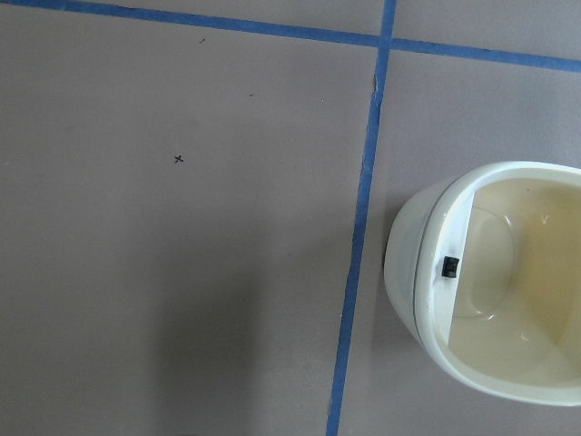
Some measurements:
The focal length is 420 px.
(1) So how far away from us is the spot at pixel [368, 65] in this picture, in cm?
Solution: About 36.8 cm.
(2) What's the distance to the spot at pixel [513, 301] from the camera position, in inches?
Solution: About 14.0 in.
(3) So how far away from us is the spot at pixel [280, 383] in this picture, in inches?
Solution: About 14.6 in.
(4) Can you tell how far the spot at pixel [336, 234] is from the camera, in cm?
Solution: About 37.0 cm.
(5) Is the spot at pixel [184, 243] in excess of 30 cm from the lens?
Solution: Yes.
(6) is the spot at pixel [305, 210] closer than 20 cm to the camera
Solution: No.
